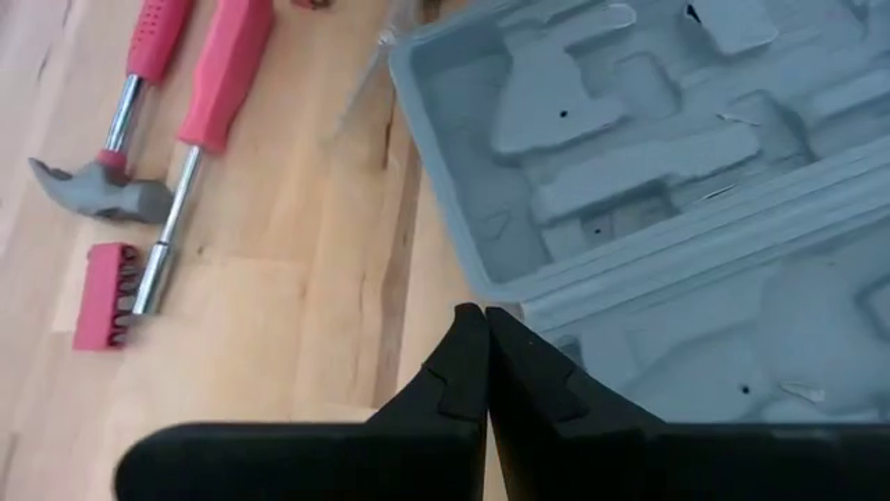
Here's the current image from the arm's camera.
**Question:** Figure out the length of the red bit holder located at x=113, y=269. Answer in a sentence.
**Answer:** Tip to tip, the red bit holder located at x=113, y=269 measures about 4.8 centimetres.

**Question:** Quick check: width of the red bit holder located at x=113, y=269? Answer in a sentence.
**Answer:** A gripper closing on the red bit holder located at x=113, y=269 needs an opening of about 2.2 centimetres.

**Question:** From where this photo was taken, how far away is the red-handled driver located at x=242, y=21? Answer in a sentence.
**Answer:** From where the picture was taken, the red-handled driver located at x=242, y=21 is about 21.6 centimetres away.

**Question:** distance camera the red bit holder located at x=113, y=269
Answer in a sentence.
**Answer:** The camera is separated from the red bit holder located at x=113, y=269 by 20.6 centimetres.

